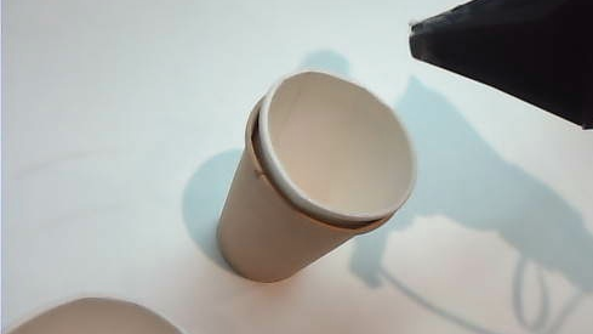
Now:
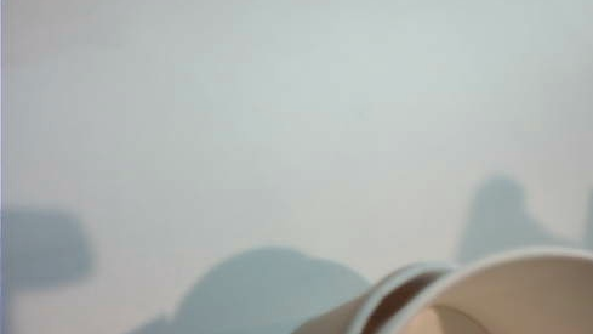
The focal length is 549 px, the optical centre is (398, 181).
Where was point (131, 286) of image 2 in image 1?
[142, 178]
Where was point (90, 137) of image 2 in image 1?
[103, 86]
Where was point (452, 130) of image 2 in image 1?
[370, 87]
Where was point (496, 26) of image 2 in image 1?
[396, 20]
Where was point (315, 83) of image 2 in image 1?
[261, 55]
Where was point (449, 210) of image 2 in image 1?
hidden
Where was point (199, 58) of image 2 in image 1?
[174, 38]
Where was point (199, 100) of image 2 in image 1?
[177, 64]
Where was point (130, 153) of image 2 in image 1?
[131, 96]
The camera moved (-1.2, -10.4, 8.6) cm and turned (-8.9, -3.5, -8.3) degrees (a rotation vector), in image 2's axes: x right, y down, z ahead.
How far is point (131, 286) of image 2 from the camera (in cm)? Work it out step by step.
In image 1: (142, 178)
Lens distortion: small
Without the rotation = (142, 178) rotated by (8.9, 3.5, 8.3) degrees = (187, 59)
Disparity in y = 59 - 286 = -227 px
Pixels from centre = 59 - 181 = -122 px
Depth = (focal length · move down - pixels from centre · move ahead) / disparity = (549 · (-10.4) - (-122) · 8.6) / (-227) = (-5709.6 - (-1049.2)) / (-227) = -4660.4 / (-227) = 20.5 cm
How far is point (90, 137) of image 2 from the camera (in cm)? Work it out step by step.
In image 1: (103, 86)
Lens distortion: small
Without the rotation = (103, 86) rotated by (8.9, 3.5, 8.3) degrees = (156, -41)
Disparity in y = -41 - 137 = -178 px
Pixels from centre = -41 - 181 = -222 px
Depth = (focal length · move down - pixels from centre · move ahead) / disparity = (549 · (-10.4) - (-222) · 8.6) / (-178) = (-5709.6 - (-1909.2)) / (-178) = -3800.4 / (-178) = 21.4 cm
